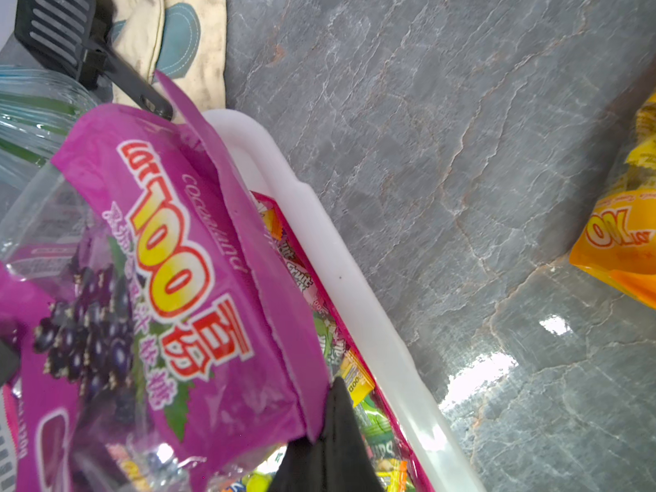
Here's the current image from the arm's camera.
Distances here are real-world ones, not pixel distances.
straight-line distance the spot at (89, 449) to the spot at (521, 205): 25.7 centimeters
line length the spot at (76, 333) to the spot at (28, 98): 24.9 centimeters
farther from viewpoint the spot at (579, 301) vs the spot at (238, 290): The spot at (579, 301)
